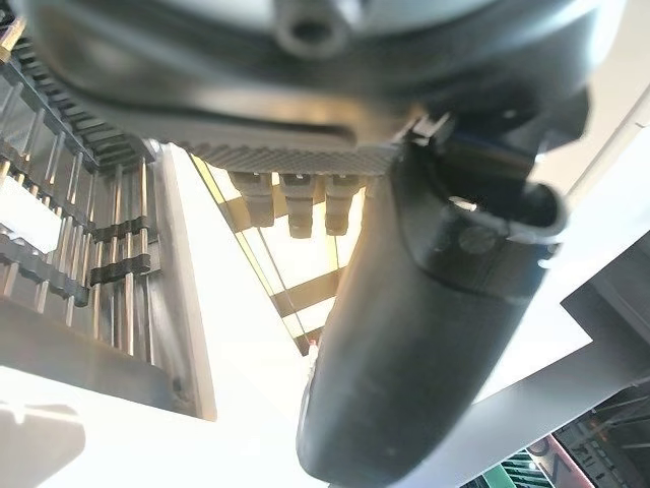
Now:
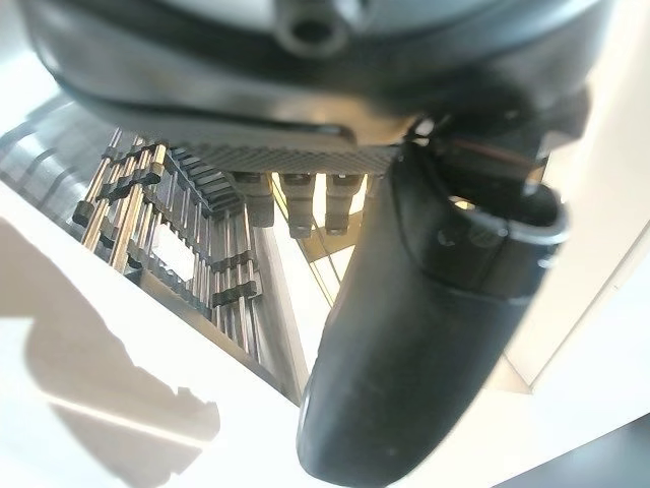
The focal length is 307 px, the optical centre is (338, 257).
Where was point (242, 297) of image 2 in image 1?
[130, 274]
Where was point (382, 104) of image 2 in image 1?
on the gripper
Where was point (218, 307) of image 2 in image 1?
[98, 285]
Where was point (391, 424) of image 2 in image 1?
on the gripper
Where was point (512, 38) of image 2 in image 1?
on the gripper
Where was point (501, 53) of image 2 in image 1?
on the gripper
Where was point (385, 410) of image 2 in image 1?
on the gripper
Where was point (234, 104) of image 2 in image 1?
on the gripper
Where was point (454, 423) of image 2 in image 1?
on the gripper
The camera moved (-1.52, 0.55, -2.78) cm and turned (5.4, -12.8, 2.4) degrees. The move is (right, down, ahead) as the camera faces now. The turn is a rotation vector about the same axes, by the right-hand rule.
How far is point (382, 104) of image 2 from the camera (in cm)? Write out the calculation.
Match in image 1: it moves with the camera, so can't triangulate
Estimated depth ≈ 5.0 cm
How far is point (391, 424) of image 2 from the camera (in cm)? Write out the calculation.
Match in image 1: it moves with the camera, so can't triangulate
Estimated depth ≈ 7.3 cm
